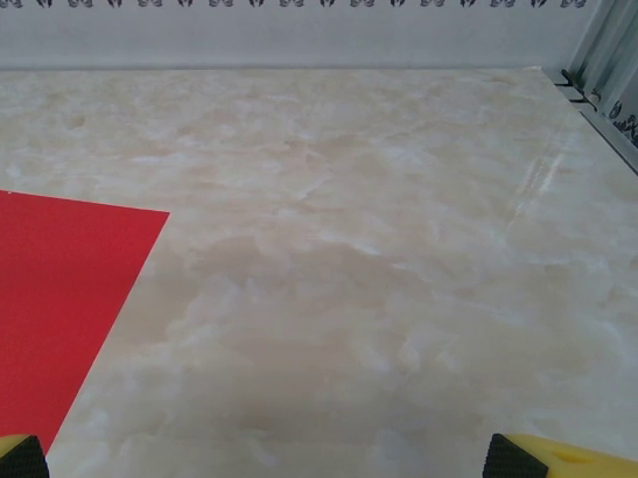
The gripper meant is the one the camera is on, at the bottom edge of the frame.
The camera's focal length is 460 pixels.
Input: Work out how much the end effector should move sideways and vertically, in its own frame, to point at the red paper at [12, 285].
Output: Left: 12.6 cm; down: 2.6 cm.
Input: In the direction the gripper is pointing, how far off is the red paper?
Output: 13.6 cm.
